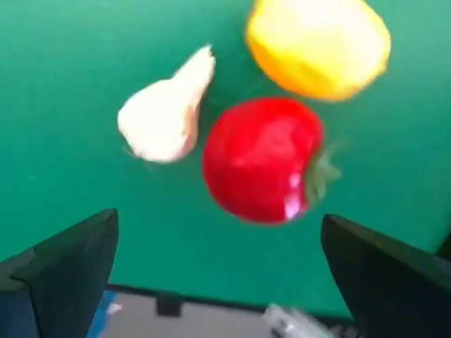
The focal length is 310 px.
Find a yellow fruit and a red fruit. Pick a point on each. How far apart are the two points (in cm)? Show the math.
Yellow fruit: pixel (318, 40), depth ≈ 13.2 cm
Red fruit: pixel (265, 139), depth ≈ 14.2 cm
Offset across the image ≈ 4.7 cm
Depth offset = 14.2 - 13.2 = 1.0 cm
Distance = √(offset across the image² + depth offset²) = √(4.7² + 1.0²) = 4.8 cm
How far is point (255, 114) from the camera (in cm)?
15.0
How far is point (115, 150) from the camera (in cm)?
20.9
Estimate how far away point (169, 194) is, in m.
0.223
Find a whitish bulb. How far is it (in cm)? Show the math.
Position in the image: (159, 112)
Edge pixels: (158, 81), (197, 136)
Span in the image = √((197 - 158)² + (136 - 81)²) = 67 px
Physical span ≈ 3.8 cm
Distance from the camera = focal length × physical span / span in the image = 310 × 3.8 / 67 = 17.6 cm
